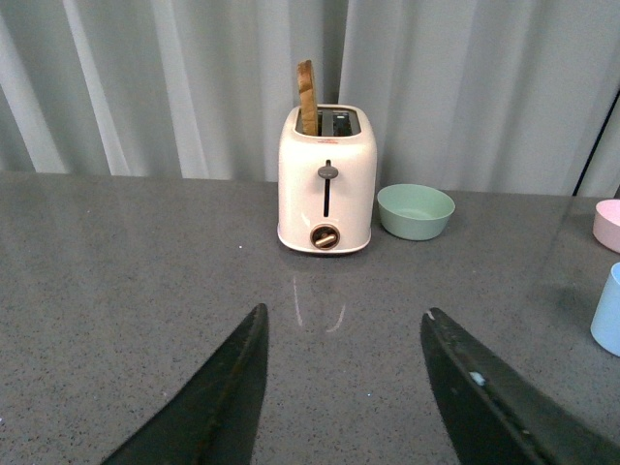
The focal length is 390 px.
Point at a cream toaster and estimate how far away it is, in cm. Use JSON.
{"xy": [327, 169], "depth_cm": 45.4}
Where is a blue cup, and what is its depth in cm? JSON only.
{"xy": [605, 324], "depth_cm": 40.7}
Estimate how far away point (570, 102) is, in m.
0.654
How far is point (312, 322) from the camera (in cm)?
44.2
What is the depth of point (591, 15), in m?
0.586
